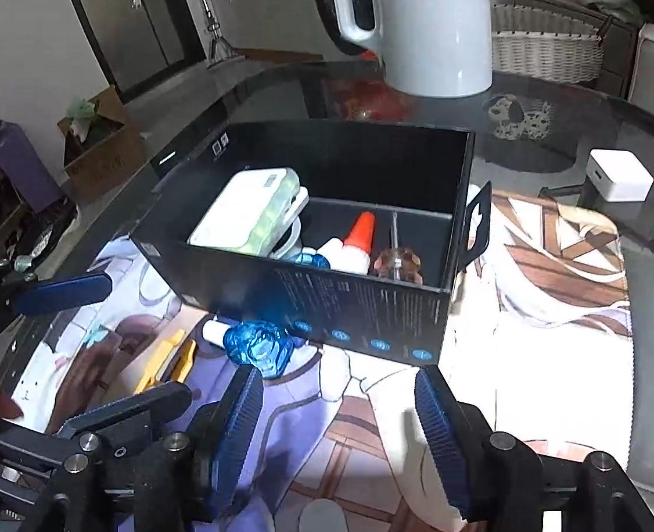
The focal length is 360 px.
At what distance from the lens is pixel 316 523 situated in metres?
0.138

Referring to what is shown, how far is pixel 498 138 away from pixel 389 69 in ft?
0.573

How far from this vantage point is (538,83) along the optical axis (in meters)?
0.379

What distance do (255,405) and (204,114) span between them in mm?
487

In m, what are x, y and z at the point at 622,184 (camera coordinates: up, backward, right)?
(0.072, -0.213, 0.243)

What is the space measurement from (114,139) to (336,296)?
4.772 ft

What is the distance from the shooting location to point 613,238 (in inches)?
7.95

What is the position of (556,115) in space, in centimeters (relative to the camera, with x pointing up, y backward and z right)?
(17.8, -32.3, 26.1)

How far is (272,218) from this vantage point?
214 millimetres

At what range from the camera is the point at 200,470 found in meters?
0.067

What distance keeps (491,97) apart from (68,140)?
1496 mm

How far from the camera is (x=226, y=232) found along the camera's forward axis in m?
0.205

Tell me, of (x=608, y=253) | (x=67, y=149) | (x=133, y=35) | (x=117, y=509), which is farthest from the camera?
(x=133, y=35)

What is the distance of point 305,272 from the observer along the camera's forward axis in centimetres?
14.4

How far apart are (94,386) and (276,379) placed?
5.71 inches

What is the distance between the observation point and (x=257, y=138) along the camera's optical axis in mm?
247

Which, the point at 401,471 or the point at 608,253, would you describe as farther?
the point at 608,253

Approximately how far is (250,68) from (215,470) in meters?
2.337

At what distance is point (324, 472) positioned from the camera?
15.4 centimetres

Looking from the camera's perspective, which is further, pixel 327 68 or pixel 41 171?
pixel 41 171

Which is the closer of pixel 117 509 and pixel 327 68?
pixel 117 509

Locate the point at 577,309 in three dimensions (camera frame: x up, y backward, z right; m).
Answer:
(-0.024, -0.178, 0.153)

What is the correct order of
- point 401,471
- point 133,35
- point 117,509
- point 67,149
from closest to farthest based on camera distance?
point 117,509 < point 401,471 < point 67,149 < point 133,35
